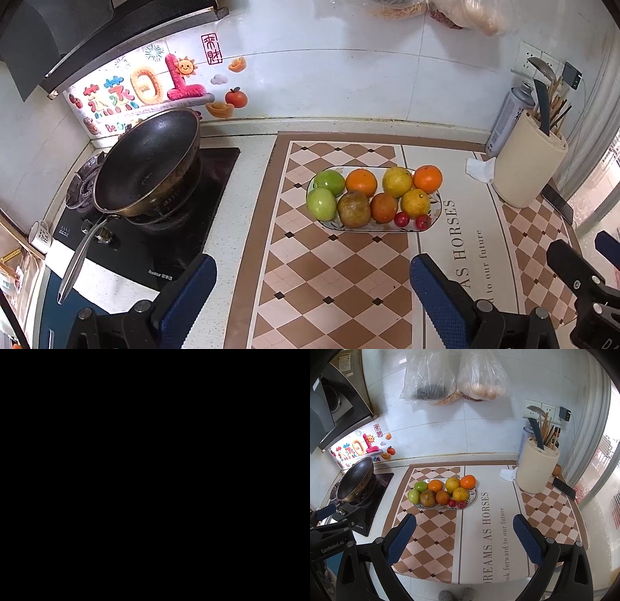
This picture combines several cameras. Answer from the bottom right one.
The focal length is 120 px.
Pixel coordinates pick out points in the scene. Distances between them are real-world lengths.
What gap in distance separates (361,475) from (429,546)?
593 millimetres

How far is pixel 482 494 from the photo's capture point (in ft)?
1.611

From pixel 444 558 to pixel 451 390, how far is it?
568 millimetres

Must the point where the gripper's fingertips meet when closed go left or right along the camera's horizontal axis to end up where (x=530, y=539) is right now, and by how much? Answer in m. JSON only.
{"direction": "right", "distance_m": 0.051}

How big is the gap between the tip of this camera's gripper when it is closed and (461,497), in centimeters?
30.1

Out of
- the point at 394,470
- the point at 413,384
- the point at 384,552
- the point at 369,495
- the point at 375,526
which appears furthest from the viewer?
the point at 394,470

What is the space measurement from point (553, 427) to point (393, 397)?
2.165 ft

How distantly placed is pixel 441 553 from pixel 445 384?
1.847 ft

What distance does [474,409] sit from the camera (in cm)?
43.8

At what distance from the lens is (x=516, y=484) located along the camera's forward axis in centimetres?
50.8

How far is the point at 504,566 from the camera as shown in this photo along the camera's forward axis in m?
0.291

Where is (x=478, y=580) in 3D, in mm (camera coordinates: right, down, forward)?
(42, 303, 270)

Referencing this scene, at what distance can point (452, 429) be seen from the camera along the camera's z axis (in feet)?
1.689

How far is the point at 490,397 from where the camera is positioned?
314 millimetres

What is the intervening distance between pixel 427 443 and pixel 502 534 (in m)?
0.530

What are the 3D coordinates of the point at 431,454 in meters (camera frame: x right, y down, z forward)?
(-0.177, -0.141, 0.625)

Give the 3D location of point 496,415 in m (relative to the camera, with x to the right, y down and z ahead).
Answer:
(0.139, -0.285, 0.453)

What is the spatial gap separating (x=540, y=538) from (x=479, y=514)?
37.0cm

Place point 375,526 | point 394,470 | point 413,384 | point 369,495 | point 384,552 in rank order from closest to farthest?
1. point 384,552
2. point 413,384
3. point 375,526
4. point 369,495
5. point 394,470

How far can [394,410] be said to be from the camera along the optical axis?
0.419 metres

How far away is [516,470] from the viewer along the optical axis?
0.512 m

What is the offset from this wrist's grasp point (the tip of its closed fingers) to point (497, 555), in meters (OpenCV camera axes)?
(0.104, 0.204, 0.191)

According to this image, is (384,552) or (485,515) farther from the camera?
(485,515)

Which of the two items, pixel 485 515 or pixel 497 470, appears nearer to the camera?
pixel 485 515

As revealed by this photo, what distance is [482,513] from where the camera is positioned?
1.420 ft

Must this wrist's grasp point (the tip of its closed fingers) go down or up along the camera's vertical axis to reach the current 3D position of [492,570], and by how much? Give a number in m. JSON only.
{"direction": "down", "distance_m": 0.240}

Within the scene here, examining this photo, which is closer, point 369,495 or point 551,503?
point 551,503
